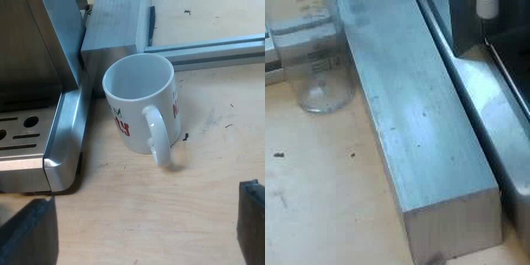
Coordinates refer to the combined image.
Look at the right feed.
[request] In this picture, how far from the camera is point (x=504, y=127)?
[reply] 382 mm
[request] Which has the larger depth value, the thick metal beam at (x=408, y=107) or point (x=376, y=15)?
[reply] point (x=376, y=15)
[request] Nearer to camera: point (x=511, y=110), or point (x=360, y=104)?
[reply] point (x=511, y=110)
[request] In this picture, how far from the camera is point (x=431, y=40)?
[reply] 446 mm
